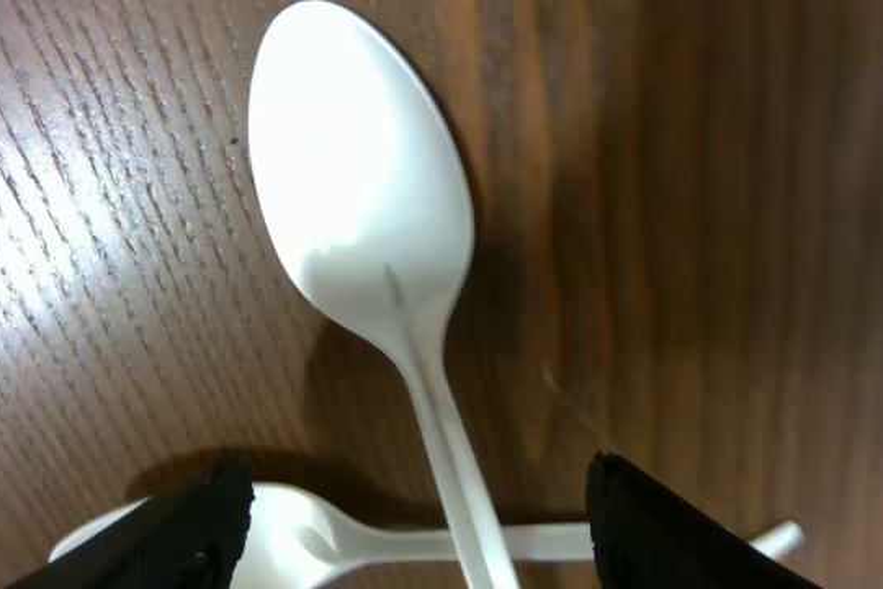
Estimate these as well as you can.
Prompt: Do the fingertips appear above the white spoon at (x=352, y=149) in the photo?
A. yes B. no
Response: B.

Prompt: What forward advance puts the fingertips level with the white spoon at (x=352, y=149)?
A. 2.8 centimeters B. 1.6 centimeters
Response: A.

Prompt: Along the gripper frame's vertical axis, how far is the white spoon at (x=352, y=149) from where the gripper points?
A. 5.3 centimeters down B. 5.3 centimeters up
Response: B.

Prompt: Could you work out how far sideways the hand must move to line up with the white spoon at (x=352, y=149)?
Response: 1.0 centimeters left

